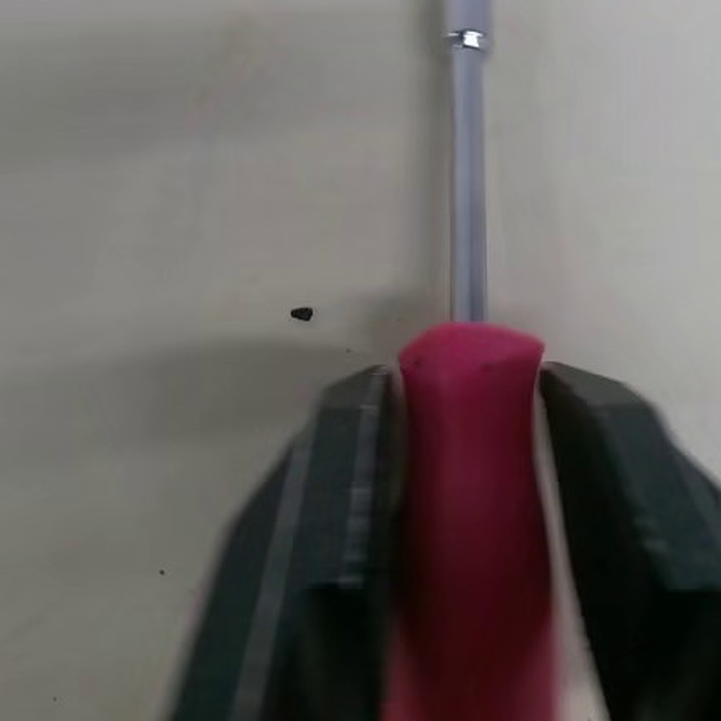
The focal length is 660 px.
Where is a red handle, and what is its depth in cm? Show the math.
Pixel: (472, 661)
Edges: (402, 536), (546, 536)
Span in the image = 546 − 402 = 144 px
True span ≈ 1.9 cm
Depth = focal length × true span / span in the image = 660 × 1.9 / 144 = 8.7 cm
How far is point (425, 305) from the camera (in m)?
0.11
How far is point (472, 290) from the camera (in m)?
0.11
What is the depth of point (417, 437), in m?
0.09
